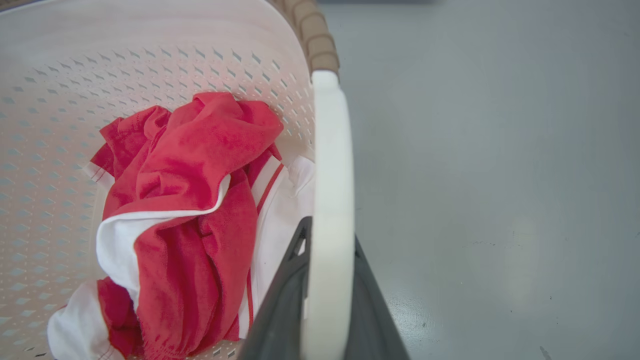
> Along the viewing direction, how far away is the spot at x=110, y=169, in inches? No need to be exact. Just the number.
8
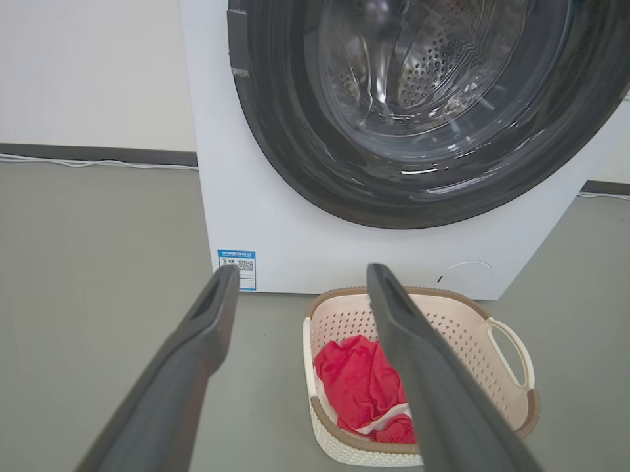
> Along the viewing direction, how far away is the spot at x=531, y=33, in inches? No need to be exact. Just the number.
15
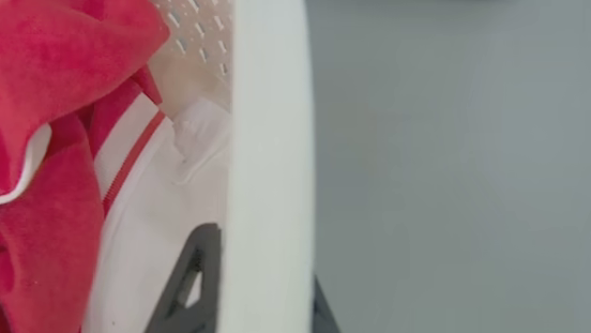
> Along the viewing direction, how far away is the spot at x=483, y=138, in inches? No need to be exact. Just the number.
16
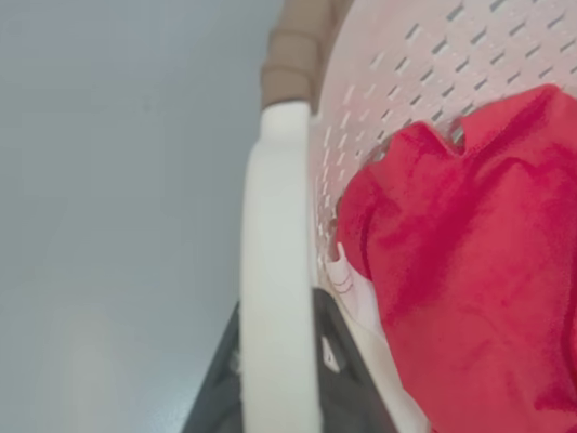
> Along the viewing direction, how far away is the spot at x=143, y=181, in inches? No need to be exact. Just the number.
17
